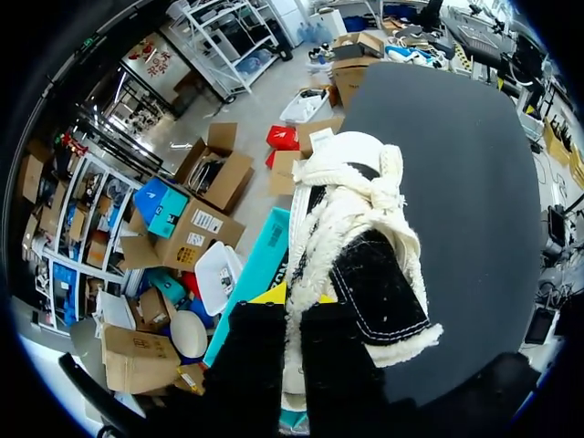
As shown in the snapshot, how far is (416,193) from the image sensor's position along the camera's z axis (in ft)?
1.225

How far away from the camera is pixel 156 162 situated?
1.770 metres

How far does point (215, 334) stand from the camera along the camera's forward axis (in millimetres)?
285

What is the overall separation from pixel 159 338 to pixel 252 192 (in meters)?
1.400

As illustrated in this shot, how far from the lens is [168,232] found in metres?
1.007

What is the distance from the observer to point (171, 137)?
3248mm

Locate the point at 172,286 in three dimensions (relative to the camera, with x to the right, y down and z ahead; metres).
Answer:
(-0.880, 0.522, 1.134)

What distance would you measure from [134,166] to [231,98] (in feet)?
6.190

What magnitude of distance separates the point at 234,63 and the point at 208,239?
2.464 m

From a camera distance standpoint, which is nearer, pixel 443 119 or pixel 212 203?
pixel 443 119

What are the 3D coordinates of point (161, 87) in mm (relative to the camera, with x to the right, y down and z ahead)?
(-2781, -2686, 2676)

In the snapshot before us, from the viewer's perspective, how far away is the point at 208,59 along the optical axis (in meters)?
2.059

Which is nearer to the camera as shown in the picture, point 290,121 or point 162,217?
point 162,217

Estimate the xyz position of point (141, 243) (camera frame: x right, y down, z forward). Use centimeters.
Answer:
(-110.6, 21.0, 107.4)

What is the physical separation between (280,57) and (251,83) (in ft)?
2.673

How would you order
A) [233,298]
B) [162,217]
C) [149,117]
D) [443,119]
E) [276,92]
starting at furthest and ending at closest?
[149,117]
[276,92]
[162,217]
[443,119]
[233,298]

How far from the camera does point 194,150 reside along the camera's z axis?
1.536 metres

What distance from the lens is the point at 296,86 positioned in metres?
2.073

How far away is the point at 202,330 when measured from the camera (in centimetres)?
93.2

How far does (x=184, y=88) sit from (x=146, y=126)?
121.8 cm

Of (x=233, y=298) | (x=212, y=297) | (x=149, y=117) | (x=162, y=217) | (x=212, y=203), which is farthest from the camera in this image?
(x=149, y=117)

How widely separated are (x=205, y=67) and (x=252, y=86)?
34.47 inches

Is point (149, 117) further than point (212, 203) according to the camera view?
Yes
